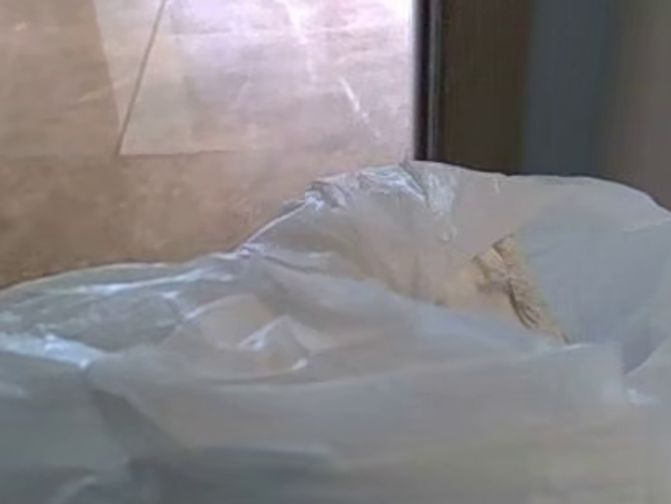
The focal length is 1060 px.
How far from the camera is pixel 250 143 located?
53.23 inches

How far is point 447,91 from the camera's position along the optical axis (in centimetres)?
97.8

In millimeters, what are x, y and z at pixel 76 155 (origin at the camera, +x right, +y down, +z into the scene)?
(-336, -124, 1348)

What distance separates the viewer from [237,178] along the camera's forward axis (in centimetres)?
129.7

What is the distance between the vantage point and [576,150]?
3.375 ft

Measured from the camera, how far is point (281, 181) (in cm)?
128.9

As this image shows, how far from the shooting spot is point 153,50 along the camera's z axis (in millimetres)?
1538

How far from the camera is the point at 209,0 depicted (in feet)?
5.405

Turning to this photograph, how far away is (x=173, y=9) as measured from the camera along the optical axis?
64.31 inches

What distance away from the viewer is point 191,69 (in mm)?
1493
